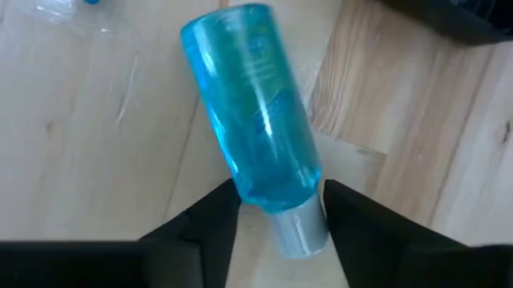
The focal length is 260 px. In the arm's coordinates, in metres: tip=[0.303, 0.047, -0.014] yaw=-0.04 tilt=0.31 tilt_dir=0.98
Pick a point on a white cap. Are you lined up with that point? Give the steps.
White cap: at (300, 227)
Spot straight below the gripper: (281, 188)
Gap right in the picture ≈ 0.001 m
Gap up in the picture ≈ -0.008 m
Picture right, in the arm's axes = (cos(yaw), sin(yaw)) = (cos(-0.04), sin(-0.04)) = (0.999, -0.040)
Picture up, in the arm's axes = (-sin(yaw), cos(yaw)) = (0.040, 0.999)
Move = gap right * picture right + gap up * picture up = 0.001 * (0.999, -0.040) + (-0.008) * (0.040, 0.999) = (0.001, -0.008) m
New position = tip + move = (0.303, 0.047) + (0.001, -0.008) = (0.304, 0.039) m
Distance to move = sqrt(0.001^2 + (-0.008)^2) = 0.008 m
Lined up (within 0.02 m)? 0.008 < 0.02, so yes
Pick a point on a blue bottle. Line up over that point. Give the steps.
Blue bottle: at (230, 38)
Spot straight below the gripper: (281, 188)
Gap right in the picture ≈ -0.023 m
Gap up in the picture ≈ 0.052 m
Picture right, in the arm's axes = (cos(yaw), sin(yaw)) = (cos(-0.04), sin(-0.04)) = (0.999, -0.040)
Picture up, in the arm's axes = (-sin(yaw), cos(yaw)) = (0.040, 0.999)
Move = gap right * picture right + gap up * picture up = -0.023 * (0.999, -0.040) + 0.052 * (0.040, 0.999) = (-0.021, 0.053) m
New position = tip + move = (0.303, 0.047) + (-0.021, 0.053) = (0.282, 0.100) m
Distance to move = sqrt((-0.021)^2 + 0.053^2) = 0.057 m
Lined up before moving (within 0.02 m)? 0.057 >= 0.02, so no
